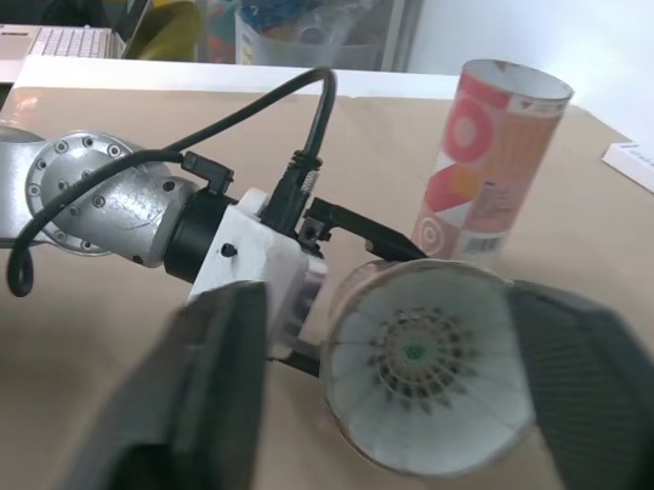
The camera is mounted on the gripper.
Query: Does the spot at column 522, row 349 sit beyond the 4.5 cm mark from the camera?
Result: yes
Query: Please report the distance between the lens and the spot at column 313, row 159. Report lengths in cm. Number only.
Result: 19.5
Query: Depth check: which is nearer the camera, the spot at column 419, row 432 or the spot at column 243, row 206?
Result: spot at column 419, row 432
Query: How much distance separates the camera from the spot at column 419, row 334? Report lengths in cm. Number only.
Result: 17.9
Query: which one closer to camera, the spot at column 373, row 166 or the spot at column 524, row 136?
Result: spot at column 524, row 136
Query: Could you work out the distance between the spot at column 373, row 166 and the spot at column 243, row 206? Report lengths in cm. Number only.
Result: 28.6
